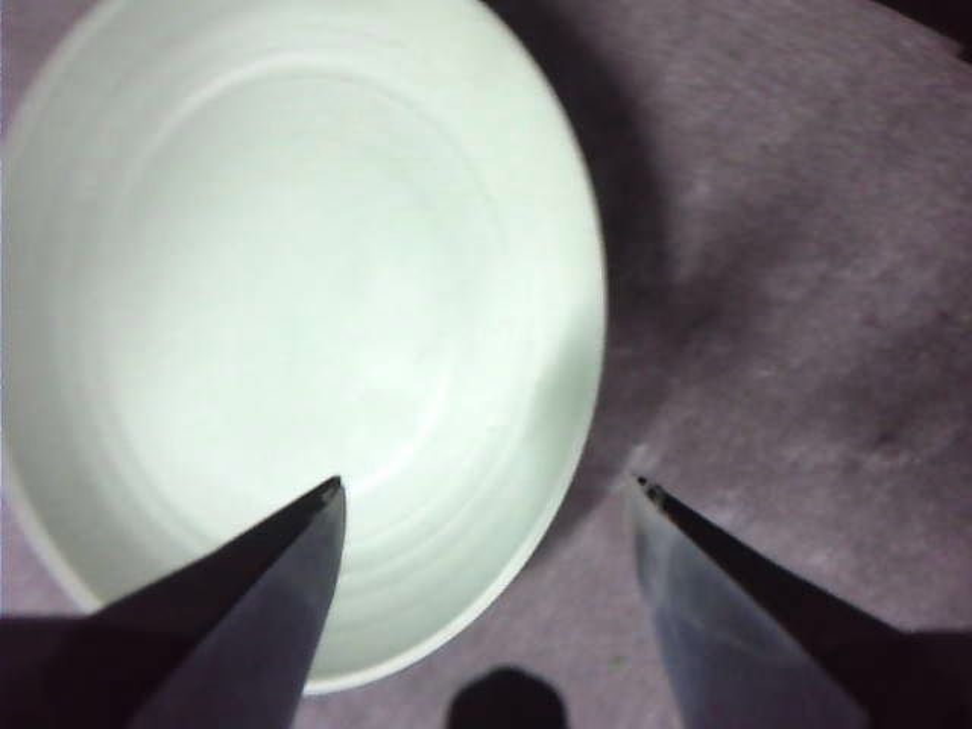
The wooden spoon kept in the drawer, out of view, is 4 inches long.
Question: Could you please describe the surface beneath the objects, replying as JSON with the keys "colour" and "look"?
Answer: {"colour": "greyish purple", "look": "matte and slightly mottled, like fabric"}

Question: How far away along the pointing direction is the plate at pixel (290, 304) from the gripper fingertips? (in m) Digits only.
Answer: 0.082

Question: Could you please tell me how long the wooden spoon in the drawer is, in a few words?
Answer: 4 inches long

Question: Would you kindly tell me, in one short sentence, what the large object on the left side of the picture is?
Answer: It is a pale, shallow bowl or plate.

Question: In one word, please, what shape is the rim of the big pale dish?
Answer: Round

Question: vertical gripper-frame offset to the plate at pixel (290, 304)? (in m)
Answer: up 0.015

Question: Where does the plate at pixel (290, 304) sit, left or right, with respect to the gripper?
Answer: left

